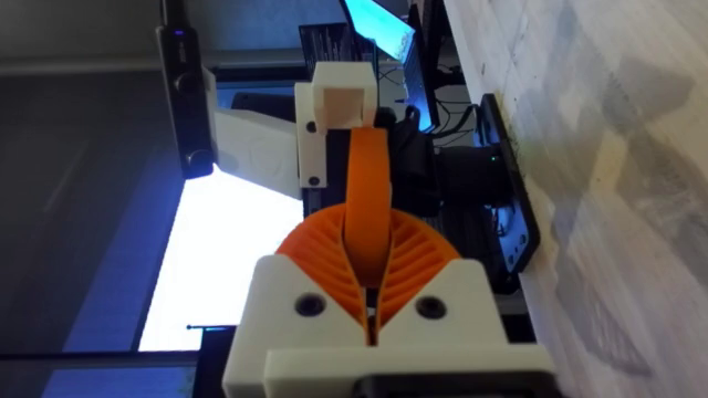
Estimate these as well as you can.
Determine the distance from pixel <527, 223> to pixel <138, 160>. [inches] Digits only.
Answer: 120.0
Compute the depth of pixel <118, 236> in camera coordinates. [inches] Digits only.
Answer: 99.1
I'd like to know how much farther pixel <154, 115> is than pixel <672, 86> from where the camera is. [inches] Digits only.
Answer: 115.7
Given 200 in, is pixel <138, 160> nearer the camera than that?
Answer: Yep
